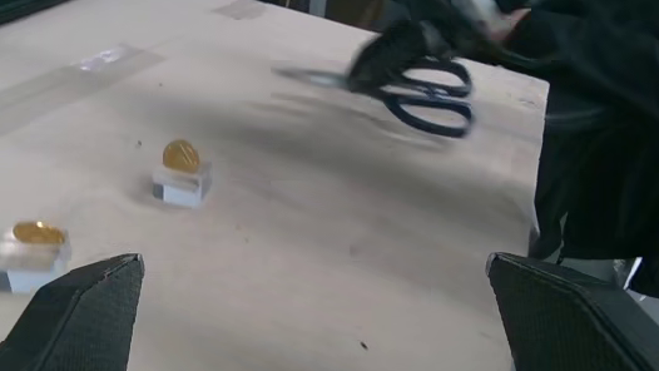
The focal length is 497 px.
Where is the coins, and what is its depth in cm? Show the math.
Position in the image: (38, 233)
Opposite edges: (12, 231), (64, 233)
Size in pixels = √((64 − 12)² + (233 − 231)²) = 52 px
Real size ≈ 2.4 cm
Depth = focal length × real size / size in pixels = 497 × 2.4 / 52 = 22.9 cm
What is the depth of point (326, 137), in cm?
39.4
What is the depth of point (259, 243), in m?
0.281
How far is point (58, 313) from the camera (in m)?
0.070
